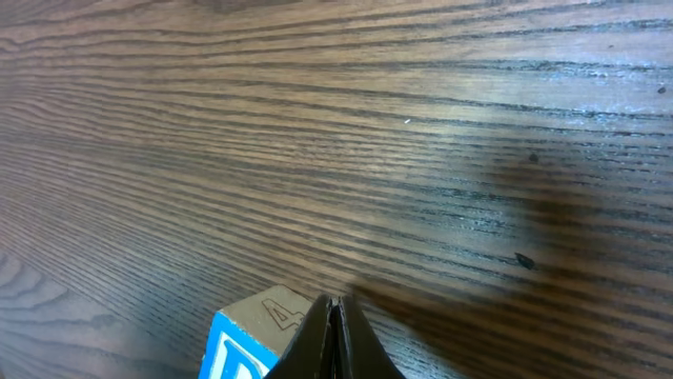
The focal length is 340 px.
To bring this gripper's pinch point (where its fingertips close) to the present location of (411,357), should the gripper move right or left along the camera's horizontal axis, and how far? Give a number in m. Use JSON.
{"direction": "right", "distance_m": 0.023}

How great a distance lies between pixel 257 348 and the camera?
0.294 ft

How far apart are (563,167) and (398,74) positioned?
0.051 metres

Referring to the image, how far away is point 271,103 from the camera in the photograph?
0.125 metres

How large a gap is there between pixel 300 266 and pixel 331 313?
0.033 metres

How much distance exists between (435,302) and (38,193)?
255 millimetres

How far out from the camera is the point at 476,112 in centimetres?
9.1

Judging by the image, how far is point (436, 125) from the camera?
0.317 feet

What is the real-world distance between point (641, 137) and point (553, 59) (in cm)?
2.6

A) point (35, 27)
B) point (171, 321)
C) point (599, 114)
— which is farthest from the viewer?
point (35, 27)

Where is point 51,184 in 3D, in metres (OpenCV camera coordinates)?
(-0.176, -0.002, 0.211)

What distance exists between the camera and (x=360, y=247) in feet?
0.357

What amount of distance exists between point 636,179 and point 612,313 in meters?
0.031

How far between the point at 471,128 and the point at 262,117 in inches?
2.90

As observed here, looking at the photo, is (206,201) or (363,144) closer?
(363,144)

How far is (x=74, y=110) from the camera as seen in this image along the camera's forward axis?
195 mm

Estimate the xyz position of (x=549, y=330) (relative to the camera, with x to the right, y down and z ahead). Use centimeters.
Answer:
(5.4, 3.5, 8.4)

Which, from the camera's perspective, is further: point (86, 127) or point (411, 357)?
point (86, 127)

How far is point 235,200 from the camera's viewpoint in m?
0.135

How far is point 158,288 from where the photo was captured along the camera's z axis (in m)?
0.160

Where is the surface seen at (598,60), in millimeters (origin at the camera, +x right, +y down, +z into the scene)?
(62, -30, 78)

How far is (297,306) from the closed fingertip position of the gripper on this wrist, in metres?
0.020

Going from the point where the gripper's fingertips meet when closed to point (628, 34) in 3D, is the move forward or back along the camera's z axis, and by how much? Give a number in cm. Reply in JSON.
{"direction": "back", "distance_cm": 1.9}

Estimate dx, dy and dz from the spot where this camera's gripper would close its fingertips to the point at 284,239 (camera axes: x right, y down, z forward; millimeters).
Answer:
(-17, -16, 29)

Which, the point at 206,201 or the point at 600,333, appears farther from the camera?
the point at 206,201

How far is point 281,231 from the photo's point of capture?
0.124 metres

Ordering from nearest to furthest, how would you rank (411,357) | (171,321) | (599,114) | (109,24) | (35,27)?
(599,114) → (411,357) → (171,321) → (109,24) → (35,27)
